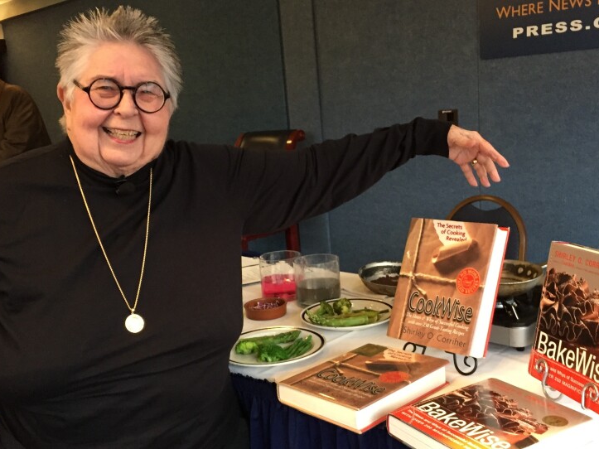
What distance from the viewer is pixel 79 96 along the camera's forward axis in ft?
4.11

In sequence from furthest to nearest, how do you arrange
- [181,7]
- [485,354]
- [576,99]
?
1. [181,7]
2. [576,99]
3. [485,354]

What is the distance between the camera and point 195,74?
16.0ft

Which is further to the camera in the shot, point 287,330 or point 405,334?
point 287,330

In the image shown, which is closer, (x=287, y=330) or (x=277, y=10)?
(x=287, y=330)

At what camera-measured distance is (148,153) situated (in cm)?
133

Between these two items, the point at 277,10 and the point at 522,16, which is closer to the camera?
the point at 522,16

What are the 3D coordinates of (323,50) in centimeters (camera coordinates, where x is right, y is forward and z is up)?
(16, 391, 112)

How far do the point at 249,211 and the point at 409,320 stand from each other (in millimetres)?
469

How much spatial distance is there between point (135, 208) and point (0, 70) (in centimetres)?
660

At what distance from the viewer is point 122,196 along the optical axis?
1.32 m

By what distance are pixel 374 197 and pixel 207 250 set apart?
2.63 metres

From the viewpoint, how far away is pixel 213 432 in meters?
1.33

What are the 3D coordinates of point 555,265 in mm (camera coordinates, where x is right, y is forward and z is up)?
(458, 1084, -73)

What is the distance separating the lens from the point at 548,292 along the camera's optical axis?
1.09m

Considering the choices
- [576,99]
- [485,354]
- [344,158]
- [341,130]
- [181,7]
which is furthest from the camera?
[181,7]

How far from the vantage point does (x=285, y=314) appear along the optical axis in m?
1.75

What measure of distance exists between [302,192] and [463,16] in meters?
2.19

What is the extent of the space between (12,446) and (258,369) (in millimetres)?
548

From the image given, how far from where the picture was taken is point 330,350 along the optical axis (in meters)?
1.46

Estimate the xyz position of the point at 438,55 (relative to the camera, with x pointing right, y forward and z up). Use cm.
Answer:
(78, 340, 95)

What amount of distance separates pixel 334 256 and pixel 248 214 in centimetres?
44

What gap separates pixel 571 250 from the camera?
1.05 meters
